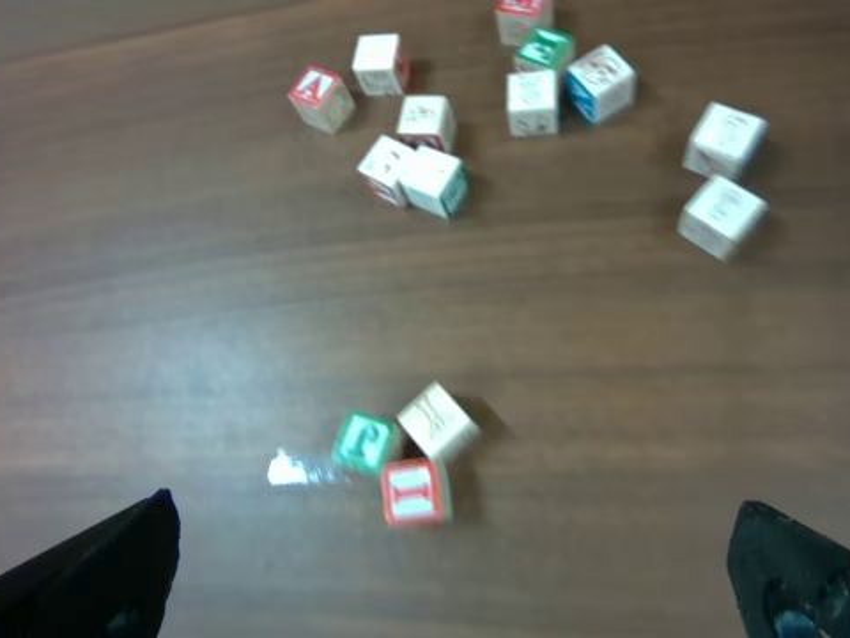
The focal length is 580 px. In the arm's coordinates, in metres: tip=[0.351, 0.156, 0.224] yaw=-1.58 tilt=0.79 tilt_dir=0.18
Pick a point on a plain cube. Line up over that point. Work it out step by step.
Plain cube: pixel (725, 211)
Where the gripper would land: (533, 526)
Gap right in the picture ≈ 0.112 m
Gap up in the picture ≈ 0.165 m
Picture right, in the arm's axes = (cos(yaw), sin(yaw)) = (cos(-1.58), sin(-1.58)) = (-0.009, -1.000)
Picture up, in the arm's axes = (-sin(yaw), cos(yaw)) = (1.000, -0.009)
Move = gap right * picture right + gap up * picture up = 0.112 * (-0.009, -1.000) + 0.165 * (1.000, -0.009) = (0.164, -0.113) m
Goal = tip + move = (0.351, 0.156) + (0.164, -0.113) = (0.515, 0.043) m
Distance to move = sqrt(0.164^2 + (-0.113)^2) = 0.199 m
Lined up already (within 0.02 m)? 0.199 >= 0.02, so no
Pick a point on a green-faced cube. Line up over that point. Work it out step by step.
Green-faced cube: pixel (370, 442)
Where the gripper would land: (533, 526)
Gap right in the picture ≈ -0.085 m
Gap up in the picture ≈ 0.042 m
Picture right, in the arm's axes = (cos(yaw), sin(yaw)) = (cos(-1.58), sin(-1.58)) = (-0.009, -1.000)
Picture up, in the arm's axes = (-sin(yaw), cos(yaw)) = (1.000, -0.009)
Move = gap right * picture right + gap up * picture up = -0.085 * (-0.009, -1.000) + 0.042 * (1.000, -0.009) = (0.043, 0.085) m
Goal = tip + move = (0.351, 0.156) + (0.043, 0.085) = (0.394, 0.241) m
Distance to move = sqrt(0.043^2 + 0.085^2) = 0.095 m
Lined up already (within 0.02 m)? 0.095 >= 0.02, so no
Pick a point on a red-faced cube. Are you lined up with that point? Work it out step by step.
Red-faced cube: pixel (323, 103)
Where the gripper would land: (533, 526)
Gap right in the picture ≈ -0.138 m
Gap up in the picture ≈ 0.281 m
Picture right, in the arm's axes = (cos(yaw), sin(yaw)) = (cos(-1.58), sin(-1.58)) = (-0.009, -1.000)
Picture up, in the arm's axes = (-sin(yaw), cos(yaw)) = (1.000, -0.009)
Move = gap right * picture right + gap up * picture up = -0.138 * (-0.009, -1.000) + 0.281 * (1.000, -0.009) = (0.282, 0.135) m
Goal = tip + move = (0.351, 0.156) + (0.282, 0.135) = (0.633, 0.291) m
Distance to move = sqrt(0.282^2 + 0.135^2) = 0.313 m
Lined up (within 0.02 m)? 0.313 >= 0.02, so no
